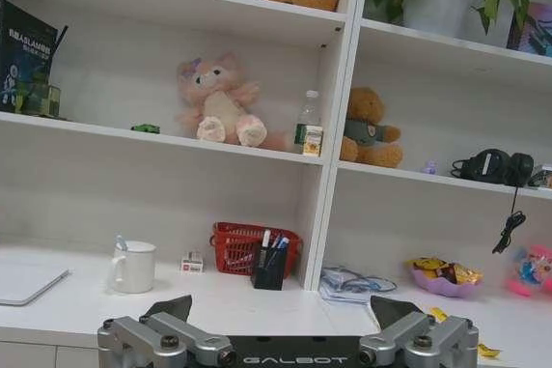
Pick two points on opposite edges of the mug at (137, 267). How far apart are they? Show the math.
True span ~ 9.4 cm
Edges: (112, 262), (154, 271)
Span in pixels = sqrt((154 - 112)**2 + (271 - 262)**2) = 43 px
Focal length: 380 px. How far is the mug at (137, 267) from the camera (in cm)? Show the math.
Distance = focal length * true span / span in pixels = 380 * 9.4 / 43 = 83.1 cm
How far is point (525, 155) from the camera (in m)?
1.051
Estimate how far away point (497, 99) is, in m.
1.226
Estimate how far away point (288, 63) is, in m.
1.132
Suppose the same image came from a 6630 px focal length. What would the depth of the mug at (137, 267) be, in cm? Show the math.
Distance = focal length * true span / span in pixels = 6630 * 9.4 / 43 = 1449.3 cm
